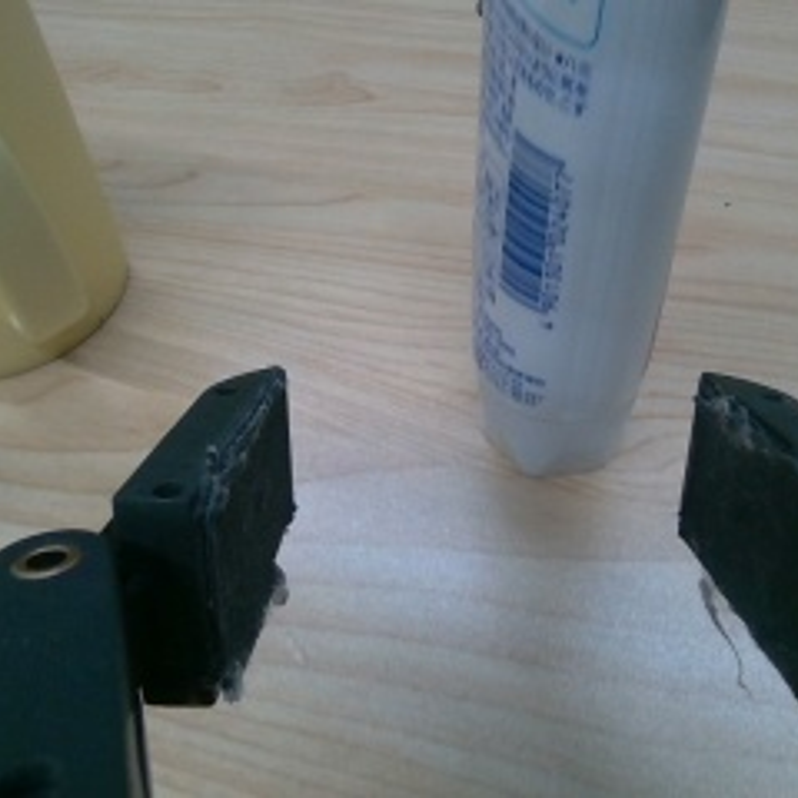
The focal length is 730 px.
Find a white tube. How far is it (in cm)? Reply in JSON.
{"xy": [596, 64], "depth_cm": 9.8}
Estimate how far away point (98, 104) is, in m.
0.300
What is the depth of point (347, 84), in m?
0.295
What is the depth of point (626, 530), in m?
0.165
